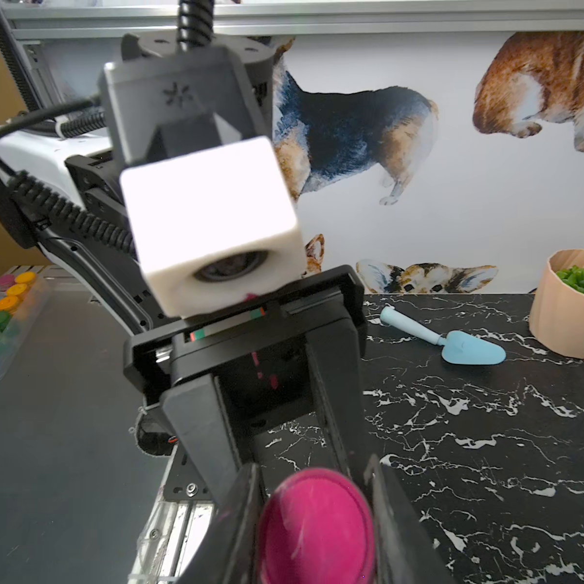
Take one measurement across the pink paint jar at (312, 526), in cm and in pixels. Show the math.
Actual span ≈ 2.6 cm
Edge pixels: (259, 526), (373, 526)
Span in pixels = 373 - 259 = 114 px
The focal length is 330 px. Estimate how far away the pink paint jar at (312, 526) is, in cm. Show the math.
Distance = focal length · actual span / span in pixels = 330 · 2.6 / 114 = 7.5 cm
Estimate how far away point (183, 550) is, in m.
0.342
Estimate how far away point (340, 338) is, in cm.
12.1
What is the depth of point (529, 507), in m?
0.371
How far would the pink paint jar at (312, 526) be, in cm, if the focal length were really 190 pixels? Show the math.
Distance = focal length · actual span / span in pixels = 190 · 2.6 / 114 = 4.3 cm
